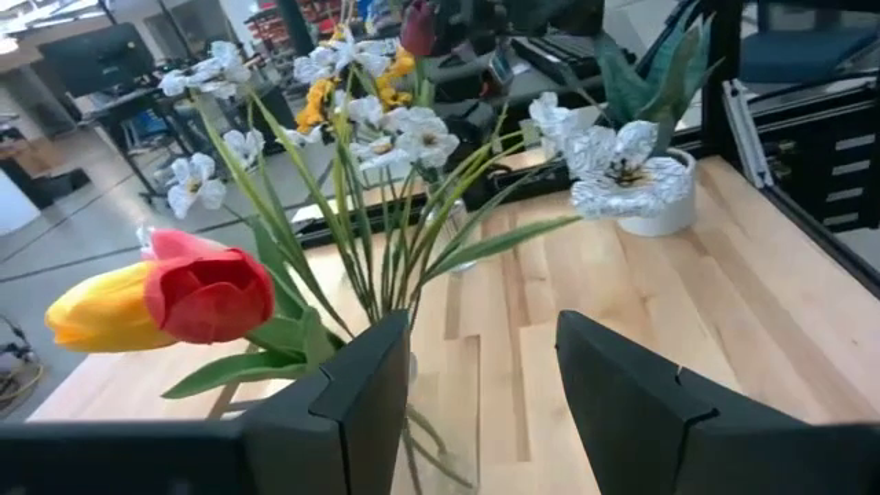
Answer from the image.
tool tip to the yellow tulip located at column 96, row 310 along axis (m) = 0.032
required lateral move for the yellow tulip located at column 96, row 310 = left
